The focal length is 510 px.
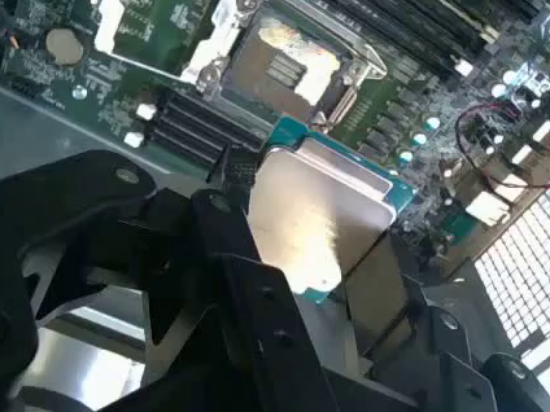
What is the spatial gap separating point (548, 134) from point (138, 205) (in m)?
0.28

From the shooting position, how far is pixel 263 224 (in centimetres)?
14.4

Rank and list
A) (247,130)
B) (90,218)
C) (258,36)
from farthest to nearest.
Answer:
(247,130)
(258,36)
(90,218)

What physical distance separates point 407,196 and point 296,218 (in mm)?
34

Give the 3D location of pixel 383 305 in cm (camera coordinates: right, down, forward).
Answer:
(2.8, 2.5, 12.9)

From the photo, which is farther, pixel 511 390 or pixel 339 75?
pixel 339 75

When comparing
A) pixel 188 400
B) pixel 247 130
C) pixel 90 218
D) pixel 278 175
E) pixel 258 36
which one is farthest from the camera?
pixel 247 130

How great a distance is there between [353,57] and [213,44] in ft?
0.26

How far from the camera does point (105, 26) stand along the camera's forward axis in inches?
10.29

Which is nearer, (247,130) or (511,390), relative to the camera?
(511,390)

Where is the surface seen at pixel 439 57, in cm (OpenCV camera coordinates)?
(9.3, -8.4, 29.3)

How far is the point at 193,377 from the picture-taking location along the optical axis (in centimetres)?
7.3

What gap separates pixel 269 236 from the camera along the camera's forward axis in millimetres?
145

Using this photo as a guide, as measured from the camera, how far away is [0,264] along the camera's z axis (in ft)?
0.23

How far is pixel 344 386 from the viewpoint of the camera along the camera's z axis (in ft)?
0.27

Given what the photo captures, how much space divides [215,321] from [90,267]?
3.3cm

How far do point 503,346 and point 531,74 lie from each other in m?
0.16

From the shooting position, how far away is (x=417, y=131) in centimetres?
31.7

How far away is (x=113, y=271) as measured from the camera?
0.340 feet

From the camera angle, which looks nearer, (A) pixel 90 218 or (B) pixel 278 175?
(A) pixel 90 218

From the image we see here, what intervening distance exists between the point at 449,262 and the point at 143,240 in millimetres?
284

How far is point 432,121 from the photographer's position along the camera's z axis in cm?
30.7

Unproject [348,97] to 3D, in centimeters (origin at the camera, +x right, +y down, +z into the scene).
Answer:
(4.4, -6.4, 30.6)
